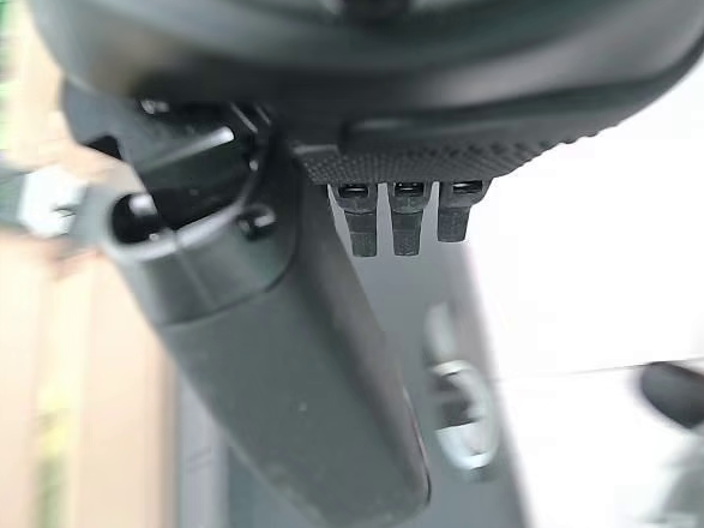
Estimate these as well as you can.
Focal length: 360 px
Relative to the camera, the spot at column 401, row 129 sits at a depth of 5.3 centimeters.
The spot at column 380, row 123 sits 5.3 centimeters from the camera.
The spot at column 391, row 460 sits 9.5 centimeters from the camera.
